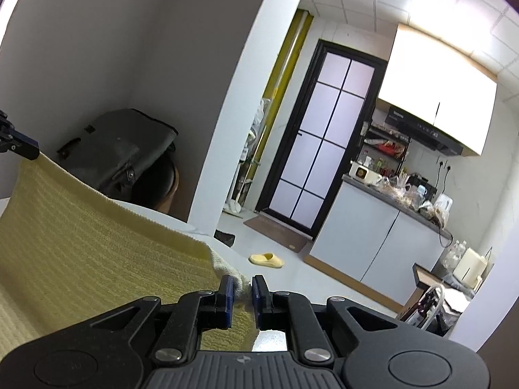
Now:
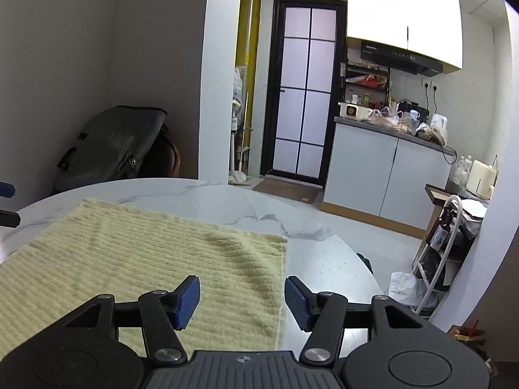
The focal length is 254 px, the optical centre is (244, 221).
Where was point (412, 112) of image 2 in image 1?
[420, 187]
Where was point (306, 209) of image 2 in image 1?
[290, 257]
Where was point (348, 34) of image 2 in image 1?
[379, 95]
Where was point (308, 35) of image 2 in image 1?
[341, 85]
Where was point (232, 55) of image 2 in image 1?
[260, 91]
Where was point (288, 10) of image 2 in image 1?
[328, 55]
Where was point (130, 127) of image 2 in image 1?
[138, 137]
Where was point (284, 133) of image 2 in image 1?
[289, 176]
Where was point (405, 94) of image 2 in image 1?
[418, 167]
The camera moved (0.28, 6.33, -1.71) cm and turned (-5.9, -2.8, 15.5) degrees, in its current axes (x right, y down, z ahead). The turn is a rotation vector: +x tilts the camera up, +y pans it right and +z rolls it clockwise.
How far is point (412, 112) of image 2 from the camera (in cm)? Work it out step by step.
In image 1: (420, 187)
Lens distortion: too large to triangulate
Estimated depth ≈ 152.6 cm
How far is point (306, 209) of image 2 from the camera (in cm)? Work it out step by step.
In image 1: (290, 257)
Lens distortion: small
Corrected for the turn = (290, 257) rotated by (5.9, 2.8, -15.5) degrees = (307, 216)
Parallax in y = 216 - 209 = 7 px, too small to triangulate
Estimated depth ≈ 205.9 cm
